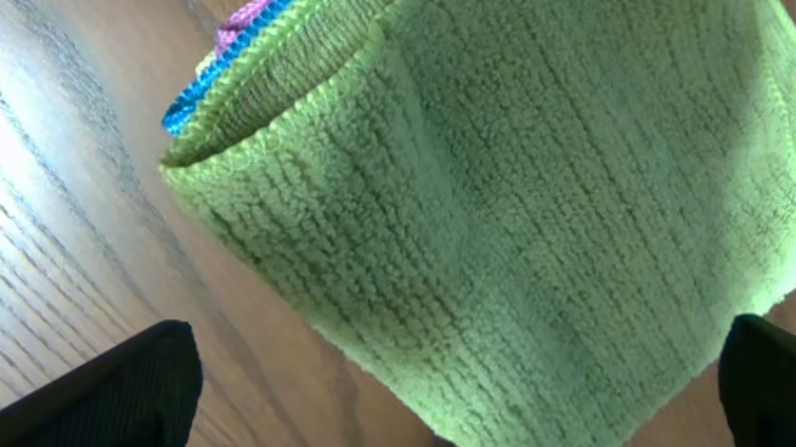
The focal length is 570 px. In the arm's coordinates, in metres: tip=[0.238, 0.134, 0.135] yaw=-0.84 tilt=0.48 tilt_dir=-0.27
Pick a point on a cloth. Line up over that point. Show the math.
Cloth: pixel (517, 152)
Where the gripper would land: (299, 157)
Gap right in the picture ≈ 0.035 m
Gap up in the picture ≈ 0.022 m
Picture right, in the arm's axes = (cos(yaw), sin(yaw)) = (cos(-0.84), sin(-0.84)) = (0.667, -0.745)
Picture up, in the arm's axes = (-sin(yaw), cos(yaw)) = (0.745, 0.667)
Move = gap right × picture right + gap up × picture up = 0.035 × (0.667, -0.745) + 0.022 × (0.745, 0.667) = (0.040, -0.011) m
Goal = tip + move = (0.238, 0.134) + (0.040, -0.011) = (0.278, 0.123) m
Length of the move = √(0.040² + (-0.011)²) = 0.041 m
Lined up before moving (within 0.02 m)? 0.041 ≥ 0.02, so no
